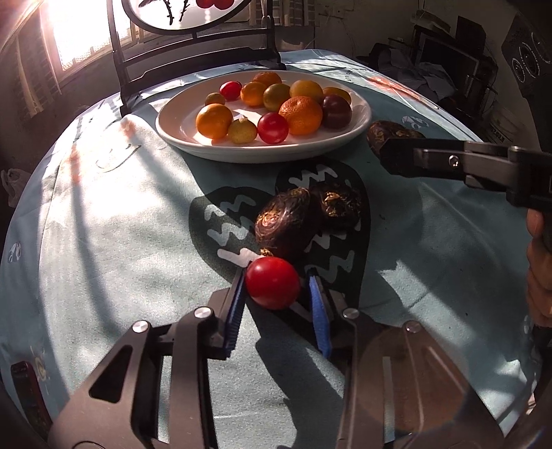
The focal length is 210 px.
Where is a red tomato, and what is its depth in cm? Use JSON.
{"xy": [273, 284], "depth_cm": 10.4}
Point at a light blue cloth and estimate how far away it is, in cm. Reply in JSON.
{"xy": [121, 232], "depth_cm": 14.4}
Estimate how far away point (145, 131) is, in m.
0.24
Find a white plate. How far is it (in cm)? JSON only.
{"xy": [175, 122], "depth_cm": 21.6}
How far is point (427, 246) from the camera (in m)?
0.14
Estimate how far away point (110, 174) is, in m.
0.19
